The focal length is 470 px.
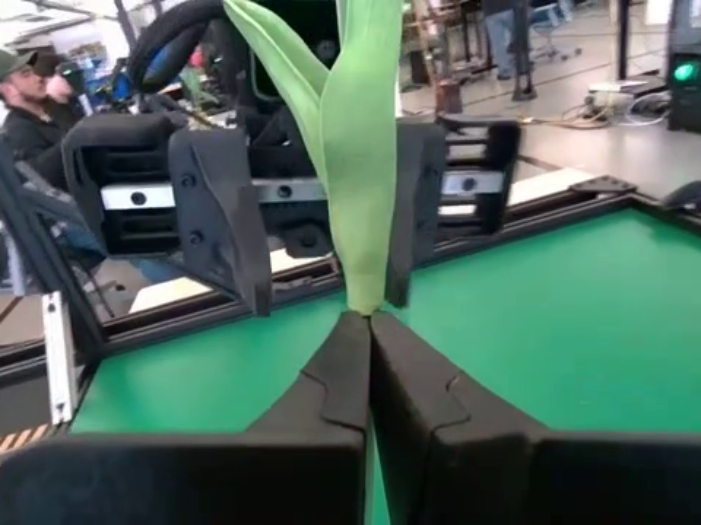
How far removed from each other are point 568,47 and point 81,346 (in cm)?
555.9

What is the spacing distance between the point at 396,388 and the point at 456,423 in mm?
16

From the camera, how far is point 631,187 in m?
0.661

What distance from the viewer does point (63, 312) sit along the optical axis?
55.5 centimetres

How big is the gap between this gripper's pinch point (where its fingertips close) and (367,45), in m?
0.070

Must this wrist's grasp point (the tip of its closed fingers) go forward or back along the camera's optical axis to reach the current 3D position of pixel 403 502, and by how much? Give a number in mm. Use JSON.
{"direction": "back", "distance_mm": 33}

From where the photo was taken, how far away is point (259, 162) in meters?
0.191

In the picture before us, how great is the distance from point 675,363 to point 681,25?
144.92 inches

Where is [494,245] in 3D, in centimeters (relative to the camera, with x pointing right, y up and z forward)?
(19.0, 2.3, 64.5)

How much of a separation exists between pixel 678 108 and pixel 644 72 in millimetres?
1017

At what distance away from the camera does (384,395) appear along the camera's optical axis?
8.4cm

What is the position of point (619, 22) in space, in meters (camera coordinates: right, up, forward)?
(2.096, 1.876, 3.814)

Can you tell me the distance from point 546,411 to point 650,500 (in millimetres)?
389

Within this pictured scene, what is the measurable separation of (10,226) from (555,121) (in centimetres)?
410.5

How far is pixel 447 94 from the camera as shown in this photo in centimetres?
435.0

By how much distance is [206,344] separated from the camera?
583mm

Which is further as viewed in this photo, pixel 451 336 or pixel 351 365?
pixel 451 336

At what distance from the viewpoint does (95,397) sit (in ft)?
1.755

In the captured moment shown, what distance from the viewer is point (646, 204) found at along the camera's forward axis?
0.622 meters

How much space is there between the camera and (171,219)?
0.643 ft

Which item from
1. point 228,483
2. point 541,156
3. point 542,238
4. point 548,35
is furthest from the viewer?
point 548,35

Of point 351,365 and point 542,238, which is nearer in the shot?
point 351,365

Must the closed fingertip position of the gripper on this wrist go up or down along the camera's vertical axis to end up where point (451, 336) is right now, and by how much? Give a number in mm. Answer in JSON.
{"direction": "down", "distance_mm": 58}

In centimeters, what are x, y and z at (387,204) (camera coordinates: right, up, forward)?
(0.9, 1.4, 11.7)

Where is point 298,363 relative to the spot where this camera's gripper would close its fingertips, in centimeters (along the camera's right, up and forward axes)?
(-5.9, -9.2, 40.0)

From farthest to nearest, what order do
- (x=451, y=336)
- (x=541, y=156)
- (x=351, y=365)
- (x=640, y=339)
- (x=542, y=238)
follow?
(x=541, y=156)
(x=542, y=238)
(x=451, y=336)
(x=640, y=339)
(x=351, y=365)

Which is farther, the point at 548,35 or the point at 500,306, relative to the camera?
the point at 548,35
